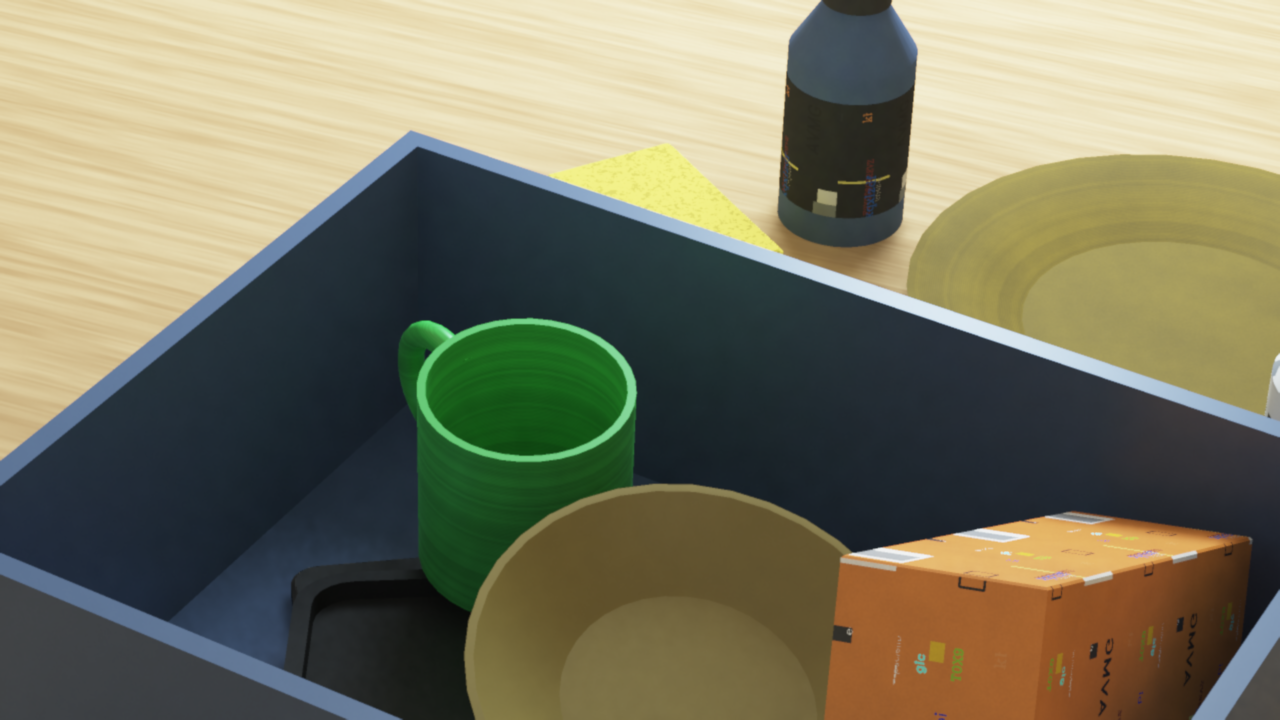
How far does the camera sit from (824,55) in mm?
1450

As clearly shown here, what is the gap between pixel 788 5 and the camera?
5.476 ft

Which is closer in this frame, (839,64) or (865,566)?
(865,566)

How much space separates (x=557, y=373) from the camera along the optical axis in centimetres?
125.9

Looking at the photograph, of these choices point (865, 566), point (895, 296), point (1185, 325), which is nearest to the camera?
point (865, 566)

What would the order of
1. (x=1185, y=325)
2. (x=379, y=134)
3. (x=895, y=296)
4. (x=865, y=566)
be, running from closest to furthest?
(x=865, y=566), (x=895, y=296), (x=1185, y=325), (x=379, y=134)

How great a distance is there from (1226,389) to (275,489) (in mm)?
393

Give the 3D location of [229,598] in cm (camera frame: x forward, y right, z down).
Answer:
(128.1, -15.2, 8.9)

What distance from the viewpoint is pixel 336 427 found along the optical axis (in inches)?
52.67

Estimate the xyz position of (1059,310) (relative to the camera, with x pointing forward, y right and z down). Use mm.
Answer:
(1454, 177, -21)

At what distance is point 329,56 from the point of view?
1615 millimetres

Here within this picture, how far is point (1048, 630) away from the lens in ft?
3.344

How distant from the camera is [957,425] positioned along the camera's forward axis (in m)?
1.257

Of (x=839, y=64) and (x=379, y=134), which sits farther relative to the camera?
(x=379, y=134)

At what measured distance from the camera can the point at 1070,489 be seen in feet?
4.085

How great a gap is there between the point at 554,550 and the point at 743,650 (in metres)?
0.072

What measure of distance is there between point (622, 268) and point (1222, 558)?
0.263m

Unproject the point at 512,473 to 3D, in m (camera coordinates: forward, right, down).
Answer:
(1.193, -0.044, 0.039)

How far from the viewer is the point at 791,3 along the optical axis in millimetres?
1671

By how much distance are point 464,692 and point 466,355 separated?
124 mm

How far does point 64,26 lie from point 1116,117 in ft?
1.625

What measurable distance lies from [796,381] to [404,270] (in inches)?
6.61

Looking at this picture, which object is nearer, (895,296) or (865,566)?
(865,566)
